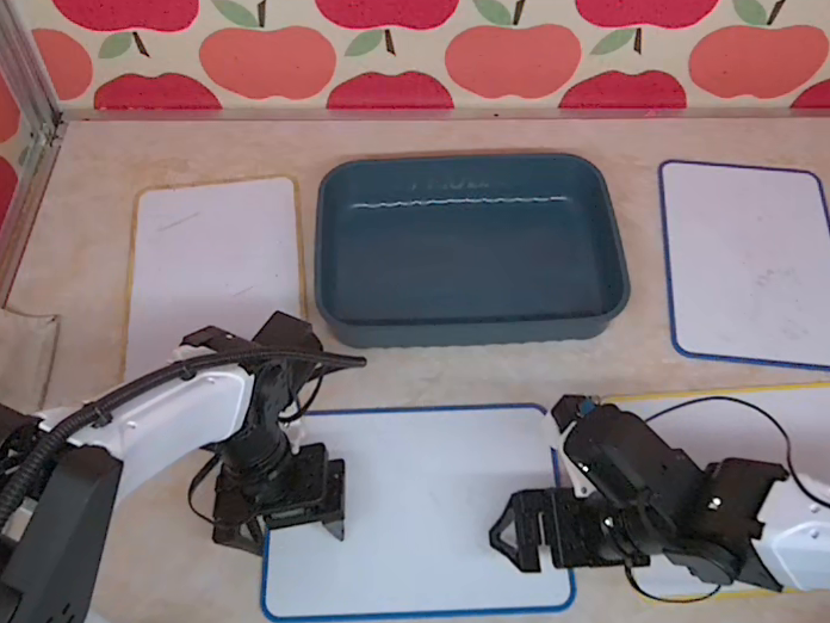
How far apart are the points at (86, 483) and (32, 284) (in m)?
0.673
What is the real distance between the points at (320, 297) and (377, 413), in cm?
14.0
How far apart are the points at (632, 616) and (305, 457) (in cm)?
34.0
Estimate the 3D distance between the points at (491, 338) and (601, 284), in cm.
15.5
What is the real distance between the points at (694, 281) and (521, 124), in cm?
32.9
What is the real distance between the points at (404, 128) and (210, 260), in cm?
32.6
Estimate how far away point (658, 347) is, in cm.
100.1
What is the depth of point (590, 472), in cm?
67.7
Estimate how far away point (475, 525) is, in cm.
87.5
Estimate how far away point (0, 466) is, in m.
0.472
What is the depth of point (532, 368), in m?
0.985
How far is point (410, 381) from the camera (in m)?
0.973
